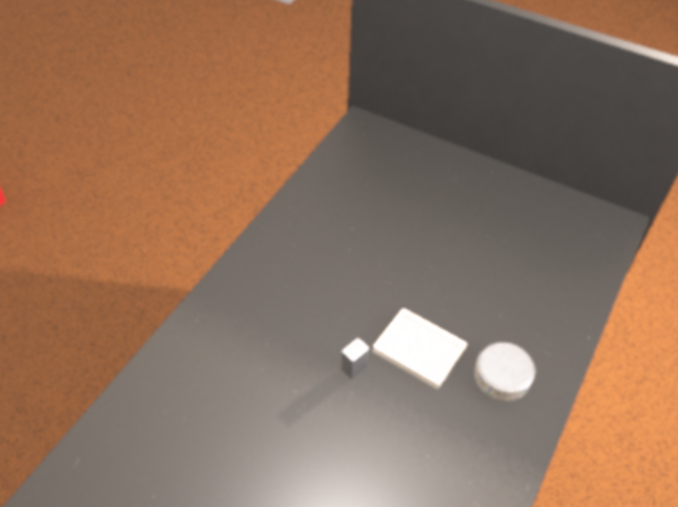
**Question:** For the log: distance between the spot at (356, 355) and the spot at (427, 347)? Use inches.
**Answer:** 5 inches.

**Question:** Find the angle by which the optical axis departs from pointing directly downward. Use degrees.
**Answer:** 40°.

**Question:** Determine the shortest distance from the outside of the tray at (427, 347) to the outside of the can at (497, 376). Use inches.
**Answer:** 1 inch.

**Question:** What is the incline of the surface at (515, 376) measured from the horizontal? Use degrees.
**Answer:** 1°.

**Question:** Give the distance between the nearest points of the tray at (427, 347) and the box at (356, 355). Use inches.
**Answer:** 1 inch.

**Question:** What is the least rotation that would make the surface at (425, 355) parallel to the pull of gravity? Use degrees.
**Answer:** 89°.

